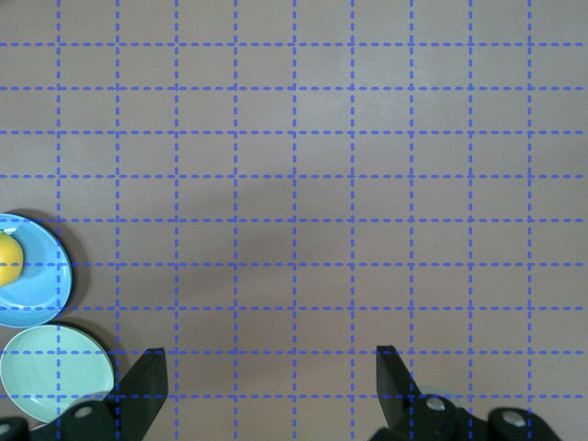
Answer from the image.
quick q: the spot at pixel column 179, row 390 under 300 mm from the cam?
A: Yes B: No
B
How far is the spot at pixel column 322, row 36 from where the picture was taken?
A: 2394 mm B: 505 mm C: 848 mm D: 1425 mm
B
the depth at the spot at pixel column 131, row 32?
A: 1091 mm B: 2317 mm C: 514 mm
C
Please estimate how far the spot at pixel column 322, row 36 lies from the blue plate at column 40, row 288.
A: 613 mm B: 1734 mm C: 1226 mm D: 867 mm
A
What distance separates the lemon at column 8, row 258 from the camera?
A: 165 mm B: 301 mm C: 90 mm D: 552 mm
D
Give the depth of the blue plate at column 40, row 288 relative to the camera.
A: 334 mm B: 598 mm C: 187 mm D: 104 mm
B
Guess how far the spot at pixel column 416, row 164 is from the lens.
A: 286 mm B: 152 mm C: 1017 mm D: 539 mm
D
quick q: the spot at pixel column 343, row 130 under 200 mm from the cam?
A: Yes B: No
B
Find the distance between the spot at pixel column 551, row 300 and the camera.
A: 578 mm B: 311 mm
A
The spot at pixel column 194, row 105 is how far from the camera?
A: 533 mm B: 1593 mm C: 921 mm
A
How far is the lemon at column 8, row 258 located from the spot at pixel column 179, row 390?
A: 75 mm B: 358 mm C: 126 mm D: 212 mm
B
